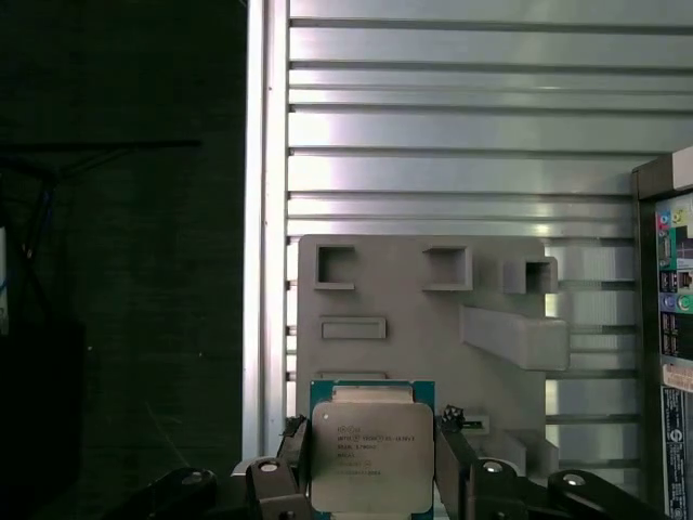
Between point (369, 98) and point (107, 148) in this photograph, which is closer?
point (369, 98)

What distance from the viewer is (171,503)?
9.5 cm

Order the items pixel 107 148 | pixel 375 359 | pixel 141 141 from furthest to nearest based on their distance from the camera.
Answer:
1. pixel 141 141
2. pixel 107 148
3. pixel 375 359

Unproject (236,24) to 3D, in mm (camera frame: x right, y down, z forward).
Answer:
(-316, -702, 1236)

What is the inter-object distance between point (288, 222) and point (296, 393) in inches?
5.91

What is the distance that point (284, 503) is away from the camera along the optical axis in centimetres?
9.3

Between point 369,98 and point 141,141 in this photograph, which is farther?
point 141,141

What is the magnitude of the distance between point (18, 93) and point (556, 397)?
5.027ft

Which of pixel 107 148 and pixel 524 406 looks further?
pixel 107 148

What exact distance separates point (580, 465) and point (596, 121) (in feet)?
1.02

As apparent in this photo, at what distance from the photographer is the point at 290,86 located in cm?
39.0

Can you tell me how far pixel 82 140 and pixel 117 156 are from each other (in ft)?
0.40

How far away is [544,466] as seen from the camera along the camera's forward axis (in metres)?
0.34

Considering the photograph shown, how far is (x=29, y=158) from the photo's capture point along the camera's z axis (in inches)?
44.65

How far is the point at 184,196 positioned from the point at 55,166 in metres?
0.35

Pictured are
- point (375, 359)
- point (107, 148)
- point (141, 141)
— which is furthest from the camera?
point (141, 141)

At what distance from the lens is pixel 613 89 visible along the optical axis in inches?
15.45

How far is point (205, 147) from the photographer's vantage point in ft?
3.99

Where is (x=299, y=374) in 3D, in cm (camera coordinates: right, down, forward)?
(-3.9, 9.3, 37.0)

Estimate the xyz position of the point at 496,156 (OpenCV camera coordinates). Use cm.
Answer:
(13.8, -10.0, 39.0)

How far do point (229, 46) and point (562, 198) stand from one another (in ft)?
3.78

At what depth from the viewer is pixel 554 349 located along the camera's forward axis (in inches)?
9.29

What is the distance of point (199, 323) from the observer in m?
1.19
